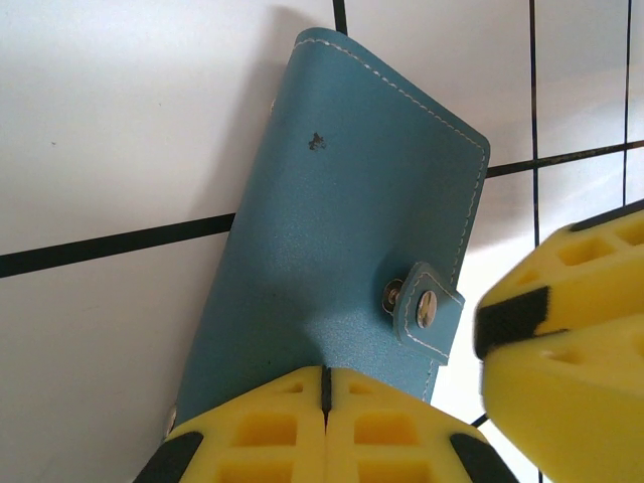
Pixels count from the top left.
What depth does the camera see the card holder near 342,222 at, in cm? 9.1 cm.
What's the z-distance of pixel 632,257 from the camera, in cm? 8.0 cm.
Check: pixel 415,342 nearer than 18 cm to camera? Yes.
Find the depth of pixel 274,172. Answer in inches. 3.3 in.
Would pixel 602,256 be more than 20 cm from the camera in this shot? No.
